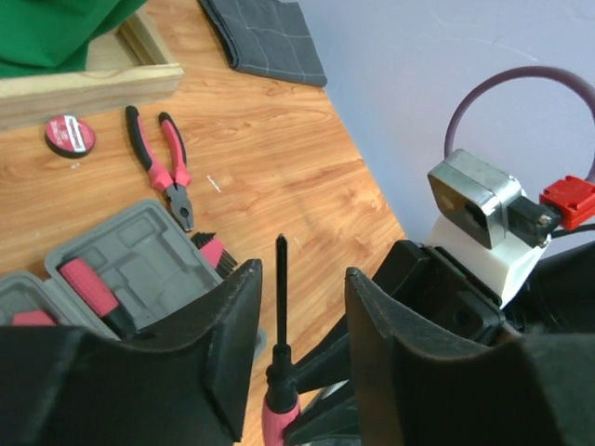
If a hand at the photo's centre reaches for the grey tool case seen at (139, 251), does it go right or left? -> left
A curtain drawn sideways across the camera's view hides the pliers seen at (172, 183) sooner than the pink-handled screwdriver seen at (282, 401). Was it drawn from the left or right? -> left
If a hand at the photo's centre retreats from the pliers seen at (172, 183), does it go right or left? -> right
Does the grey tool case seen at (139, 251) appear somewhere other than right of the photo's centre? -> yes
